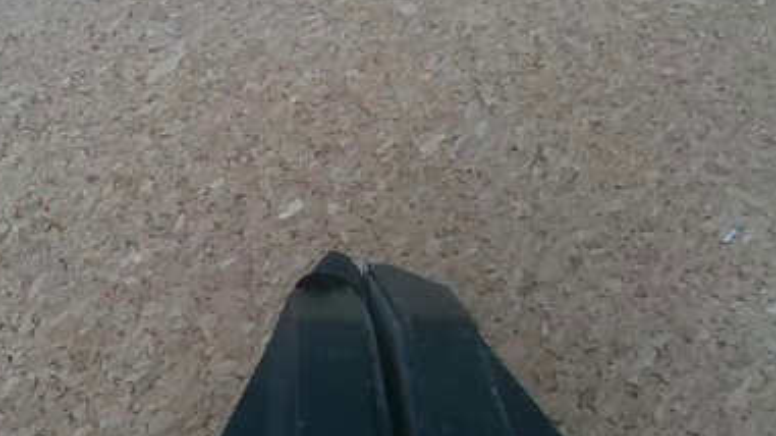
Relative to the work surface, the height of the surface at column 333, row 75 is 0 millimetres.
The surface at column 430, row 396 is 22 millimetres above the work surface.
